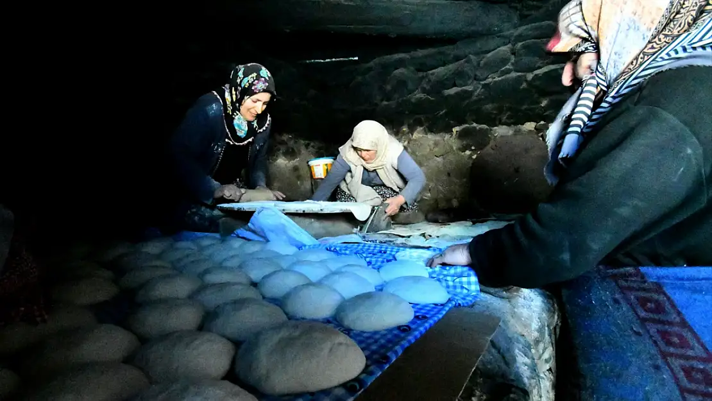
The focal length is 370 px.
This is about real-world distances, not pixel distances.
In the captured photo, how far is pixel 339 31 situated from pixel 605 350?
8.31 ft

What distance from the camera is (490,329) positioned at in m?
0.97

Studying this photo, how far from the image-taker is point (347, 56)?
310 centimetres

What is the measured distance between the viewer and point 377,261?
1.49 meters

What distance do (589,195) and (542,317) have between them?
49cm

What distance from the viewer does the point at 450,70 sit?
133 inches

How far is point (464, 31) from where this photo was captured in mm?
3021

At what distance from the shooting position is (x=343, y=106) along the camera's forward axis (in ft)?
11.4

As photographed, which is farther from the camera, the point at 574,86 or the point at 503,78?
the point at 503,78

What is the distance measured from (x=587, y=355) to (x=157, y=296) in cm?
117

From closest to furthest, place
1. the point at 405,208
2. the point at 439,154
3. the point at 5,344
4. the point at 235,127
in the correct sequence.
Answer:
the point at 5,344, the point at 235,127, the point at 405,208, the point at 439,154

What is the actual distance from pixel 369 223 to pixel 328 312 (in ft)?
3.83

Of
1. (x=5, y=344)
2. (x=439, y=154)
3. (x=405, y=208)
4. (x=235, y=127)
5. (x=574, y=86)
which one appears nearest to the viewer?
(x=5, y=344)

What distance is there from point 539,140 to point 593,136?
2894mm

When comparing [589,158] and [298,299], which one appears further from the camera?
[298,299]

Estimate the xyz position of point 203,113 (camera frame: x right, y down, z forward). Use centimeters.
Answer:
(-97, -55, 234)

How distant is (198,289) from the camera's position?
44.9 inches

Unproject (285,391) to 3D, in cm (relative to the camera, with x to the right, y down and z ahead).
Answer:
(-14, 37, 72)

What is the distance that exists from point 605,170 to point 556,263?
9.2 inches

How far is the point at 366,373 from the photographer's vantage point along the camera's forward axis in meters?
0.77

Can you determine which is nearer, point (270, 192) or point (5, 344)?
point (5, 344)

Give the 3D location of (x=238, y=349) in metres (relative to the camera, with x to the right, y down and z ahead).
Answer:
(-0.27, 0.34, 0.85)

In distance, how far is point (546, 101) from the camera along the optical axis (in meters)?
3.52
